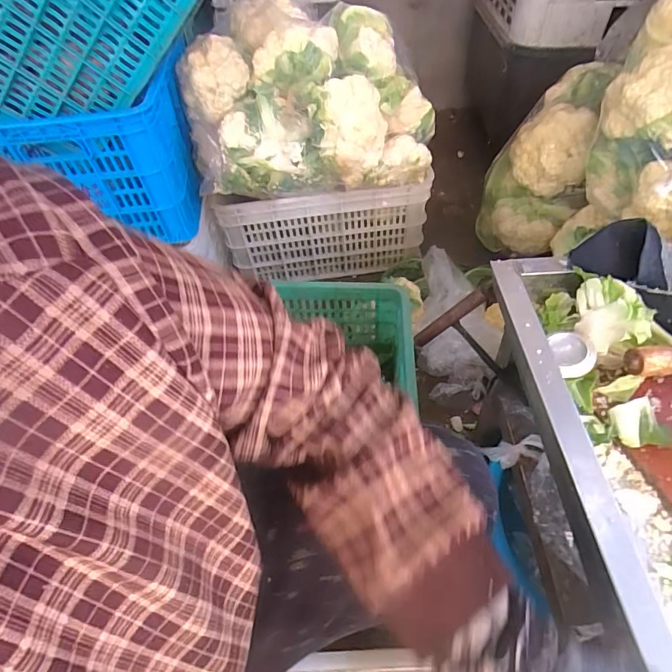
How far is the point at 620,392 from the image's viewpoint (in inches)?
18.09

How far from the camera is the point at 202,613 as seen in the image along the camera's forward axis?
22.9 cm

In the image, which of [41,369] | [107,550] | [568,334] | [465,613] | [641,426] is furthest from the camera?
[568,334]

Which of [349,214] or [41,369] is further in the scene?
[349,214]

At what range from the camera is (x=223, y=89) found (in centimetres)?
79.6

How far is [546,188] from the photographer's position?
3.034ft

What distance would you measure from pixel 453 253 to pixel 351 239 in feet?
1.116

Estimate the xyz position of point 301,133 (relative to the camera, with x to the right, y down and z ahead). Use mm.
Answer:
(-65, -389, 806)

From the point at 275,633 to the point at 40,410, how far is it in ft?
0.987

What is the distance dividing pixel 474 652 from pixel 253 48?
0.982 m

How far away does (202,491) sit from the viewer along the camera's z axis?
8.93 inches

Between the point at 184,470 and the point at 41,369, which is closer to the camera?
the point at 41,369

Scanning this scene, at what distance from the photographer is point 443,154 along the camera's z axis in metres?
1.373

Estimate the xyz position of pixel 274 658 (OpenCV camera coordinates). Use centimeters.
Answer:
(-5.0, 26.6, 36.3)

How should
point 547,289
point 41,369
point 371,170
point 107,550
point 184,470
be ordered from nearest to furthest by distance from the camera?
point 41,369 < point 107,550 < point 184,470 < point 547,289 < point 371,170

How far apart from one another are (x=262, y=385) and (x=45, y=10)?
75.8 cm

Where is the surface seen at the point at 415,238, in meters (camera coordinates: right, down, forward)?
(0.205, -0.254, 1.092)

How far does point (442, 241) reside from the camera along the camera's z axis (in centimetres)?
123.4

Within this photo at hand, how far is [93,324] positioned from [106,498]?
0.077 m

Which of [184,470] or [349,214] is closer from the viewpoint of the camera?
[184,470]

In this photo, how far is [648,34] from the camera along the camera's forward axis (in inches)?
24.09

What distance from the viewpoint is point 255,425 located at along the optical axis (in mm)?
270

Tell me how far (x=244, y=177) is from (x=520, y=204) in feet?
2.044
